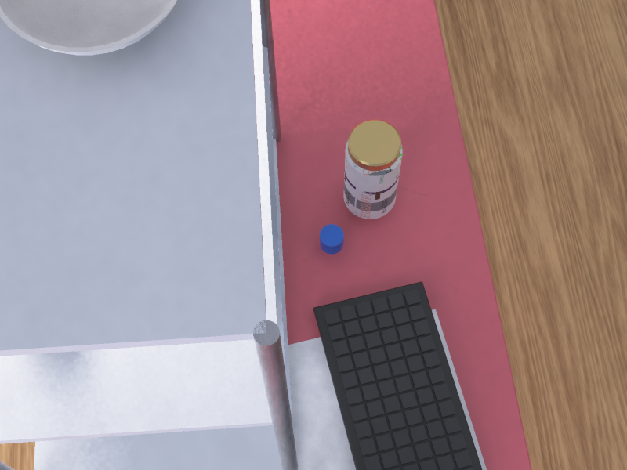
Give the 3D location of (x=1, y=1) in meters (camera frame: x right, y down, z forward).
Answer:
(-0.173, -0.130, 0.544)

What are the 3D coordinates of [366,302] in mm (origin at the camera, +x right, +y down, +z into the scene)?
(60, 77, 1116)

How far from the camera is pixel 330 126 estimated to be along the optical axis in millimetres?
1229

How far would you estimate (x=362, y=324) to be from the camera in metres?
1.105

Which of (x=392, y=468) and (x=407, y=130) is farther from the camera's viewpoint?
(x=407, y=130)

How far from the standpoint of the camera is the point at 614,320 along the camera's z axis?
191.4cm

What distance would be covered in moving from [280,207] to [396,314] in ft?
0.648

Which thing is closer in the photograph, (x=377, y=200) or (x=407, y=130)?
(x=377, y=200)

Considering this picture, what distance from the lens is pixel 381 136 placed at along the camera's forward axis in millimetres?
1064

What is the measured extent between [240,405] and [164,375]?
0.189 ft

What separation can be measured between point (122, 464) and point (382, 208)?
0.448 meters

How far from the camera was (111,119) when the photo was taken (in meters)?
0.544

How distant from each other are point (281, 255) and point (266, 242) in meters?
0.421

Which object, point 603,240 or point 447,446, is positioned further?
point 603,240

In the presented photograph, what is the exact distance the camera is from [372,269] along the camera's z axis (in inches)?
45.29

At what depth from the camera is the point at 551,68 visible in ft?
7.055

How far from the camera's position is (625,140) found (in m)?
2.076

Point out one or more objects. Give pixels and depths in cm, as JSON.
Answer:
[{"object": "cylinder", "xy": [331, 239], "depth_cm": 114.1}]
